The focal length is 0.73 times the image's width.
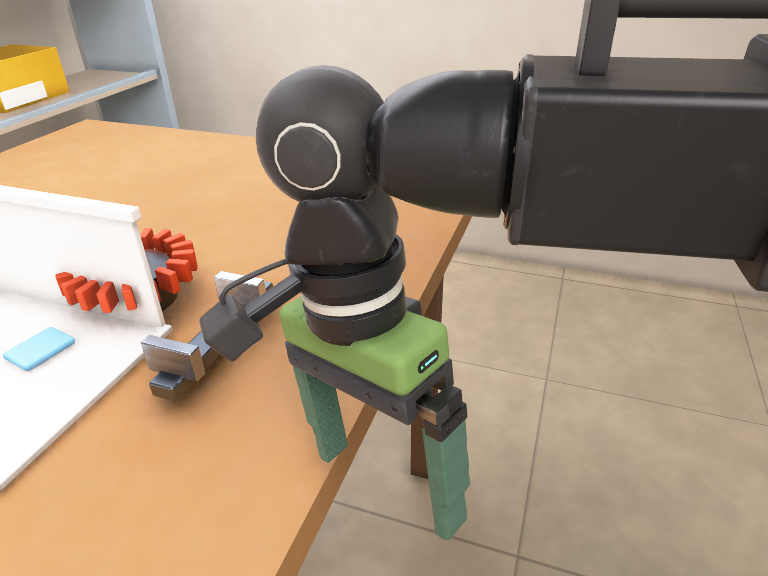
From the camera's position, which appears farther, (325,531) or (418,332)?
(325,531)

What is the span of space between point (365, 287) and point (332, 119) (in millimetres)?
92

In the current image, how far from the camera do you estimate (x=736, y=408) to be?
160.5cm

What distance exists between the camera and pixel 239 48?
87.74 inches

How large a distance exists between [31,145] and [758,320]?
2203mm

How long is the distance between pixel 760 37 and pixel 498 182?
0.491 ft

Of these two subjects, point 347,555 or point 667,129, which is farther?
point 347,555

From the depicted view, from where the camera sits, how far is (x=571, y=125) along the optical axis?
0.24 metres

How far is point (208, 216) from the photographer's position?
2.884 feet

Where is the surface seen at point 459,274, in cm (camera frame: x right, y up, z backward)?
(29.8, 5.3, -222.9)

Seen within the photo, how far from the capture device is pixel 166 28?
2288 mm

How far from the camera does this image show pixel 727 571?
47.67 inches

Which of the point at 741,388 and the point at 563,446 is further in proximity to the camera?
the point at 741,388

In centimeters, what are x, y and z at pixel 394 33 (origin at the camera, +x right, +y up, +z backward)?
(3.7, 90.1, -200.2)

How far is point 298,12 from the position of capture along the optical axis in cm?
207.6

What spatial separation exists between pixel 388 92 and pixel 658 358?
1.32m

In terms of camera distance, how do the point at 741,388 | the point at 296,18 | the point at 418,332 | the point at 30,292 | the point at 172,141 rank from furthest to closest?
the point at 296,18
the point at 741,388
the point at 172,141
the point at 30,292
the point at 418,332

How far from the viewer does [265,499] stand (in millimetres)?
449

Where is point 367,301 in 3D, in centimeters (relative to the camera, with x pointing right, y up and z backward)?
(-0.9, -0.8, -32.2)

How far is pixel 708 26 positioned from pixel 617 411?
117.6 centimetres

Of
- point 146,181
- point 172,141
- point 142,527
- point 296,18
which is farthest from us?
point 296,18

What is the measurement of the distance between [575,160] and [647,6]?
0.07 metres

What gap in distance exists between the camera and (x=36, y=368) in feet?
1.88
